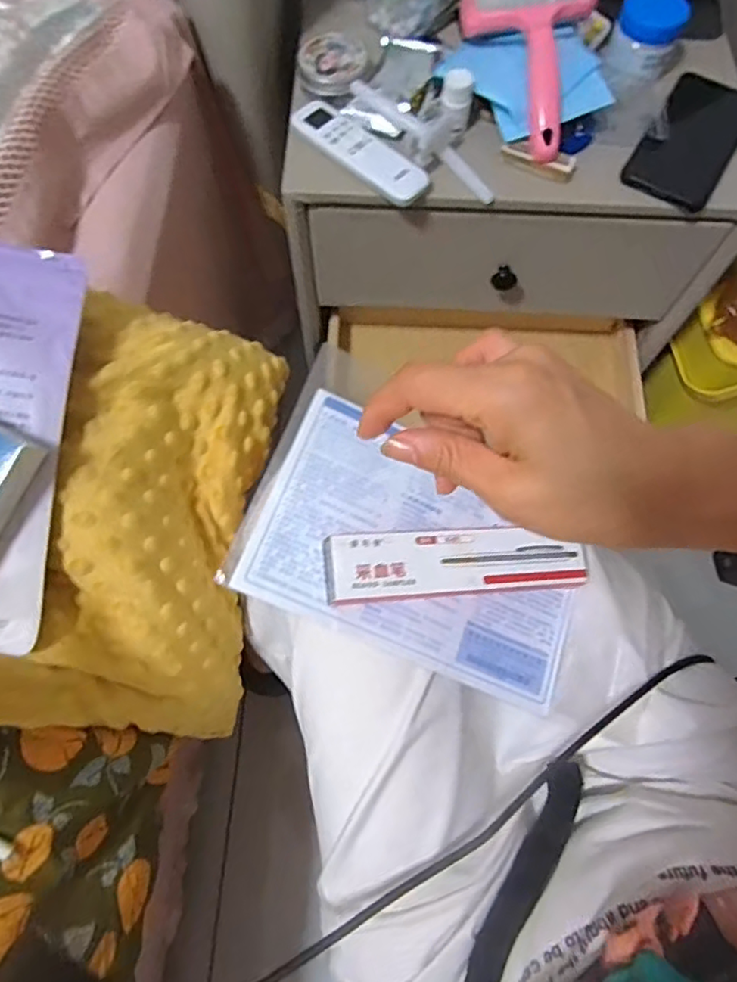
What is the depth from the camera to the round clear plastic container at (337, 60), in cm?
56.1
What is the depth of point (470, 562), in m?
0.349
